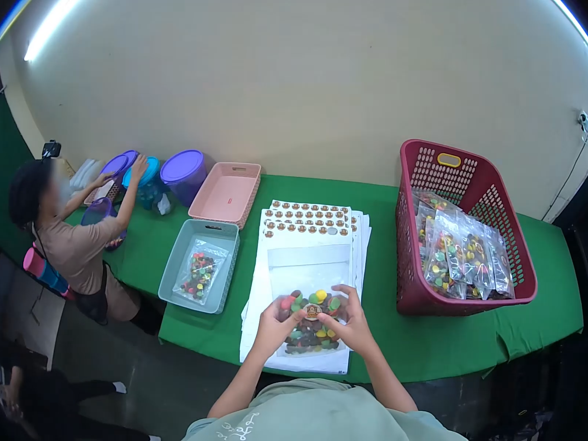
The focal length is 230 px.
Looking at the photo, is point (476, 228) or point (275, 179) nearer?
point (476, 228)

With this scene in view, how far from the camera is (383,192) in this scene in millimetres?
895

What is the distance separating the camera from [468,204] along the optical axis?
0.729 m

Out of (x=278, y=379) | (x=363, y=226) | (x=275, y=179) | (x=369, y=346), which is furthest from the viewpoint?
(x=275, y=179)

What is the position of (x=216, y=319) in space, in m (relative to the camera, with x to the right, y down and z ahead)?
(-0.243, 0.308, 0.628)

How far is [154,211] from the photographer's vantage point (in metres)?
0.904

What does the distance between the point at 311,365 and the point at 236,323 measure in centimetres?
26.1

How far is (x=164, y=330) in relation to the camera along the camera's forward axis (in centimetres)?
60.8

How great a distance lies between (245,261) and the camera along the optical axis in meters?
0.761

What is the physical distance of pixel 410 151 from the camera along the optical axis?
0.661 m

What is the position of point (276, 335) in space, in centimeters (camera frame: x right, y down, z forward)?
(-2.9, 19.2, 34.3)

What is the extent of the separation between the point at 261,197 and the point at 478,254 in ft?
2.684

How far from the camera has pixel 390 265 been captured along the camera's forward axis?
2.390 feet

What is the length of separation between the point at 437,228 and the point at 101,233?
1017mm

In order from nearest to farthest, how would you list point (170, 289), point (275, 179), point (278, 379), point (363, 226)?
point (278, 379) < point (170, 289) < point (363, 226) < point (275, 179)

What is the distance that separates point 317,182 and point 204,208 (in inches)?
19.39

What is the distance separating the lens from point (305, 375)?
519mm

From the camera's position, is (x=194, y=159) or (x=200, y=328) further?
(x=194, y=159)

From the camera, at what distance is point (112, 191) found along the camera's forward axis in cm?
102.0

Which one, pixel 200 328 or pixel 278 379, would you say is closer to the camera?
pixel 278 379

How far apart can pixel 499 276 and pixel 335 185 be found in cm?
71.4

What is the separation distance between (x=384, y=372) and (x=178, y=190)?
111.8 centimetres

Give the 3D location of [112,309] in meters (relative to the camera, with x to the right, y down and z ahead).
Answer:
(-0.808, 0.390, 0.701)
